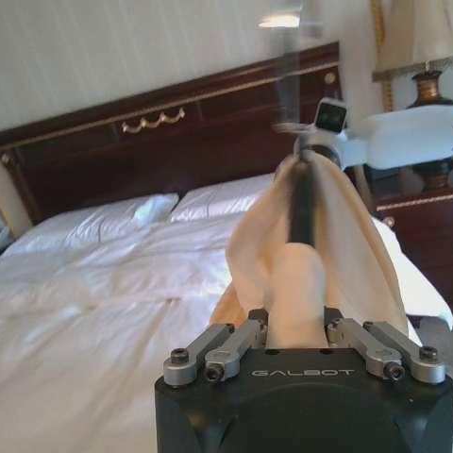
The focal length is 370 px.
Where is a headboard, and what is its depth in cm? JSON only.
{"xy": [180, 137], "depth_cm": 193.5}
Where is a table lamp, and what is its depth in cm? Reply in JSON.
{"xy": [432, 37], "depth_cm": 135.4}
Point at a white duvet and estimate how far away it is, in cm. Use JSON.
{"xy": [74, 330], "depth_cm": 94.8}
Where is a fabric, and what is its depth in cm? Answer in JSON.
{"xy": [86, 226], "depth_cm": 179.9}
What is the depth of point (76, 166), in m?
2.054
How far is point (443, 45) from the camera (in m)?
1.350
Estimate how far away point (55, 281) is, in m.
1.159
